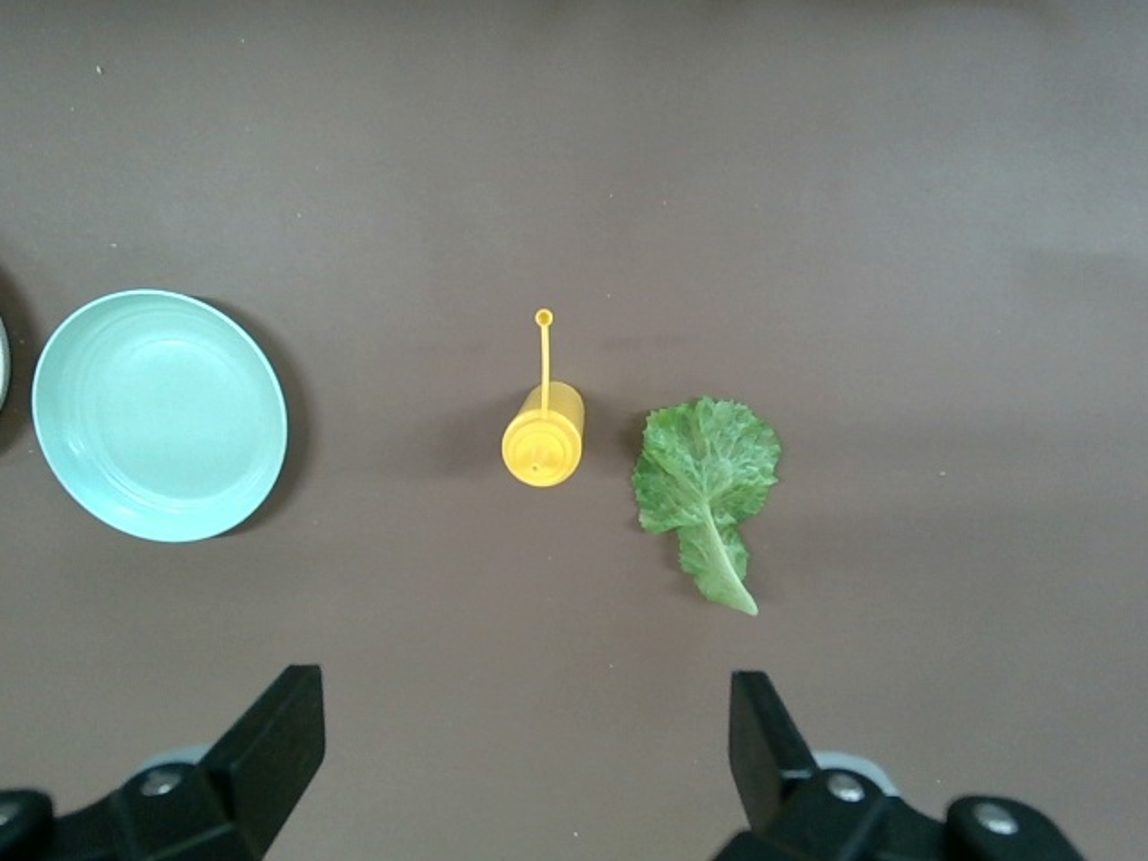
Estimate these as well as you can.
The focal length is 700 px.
the plate @ (156, 399) physical width ... 19.9 cm
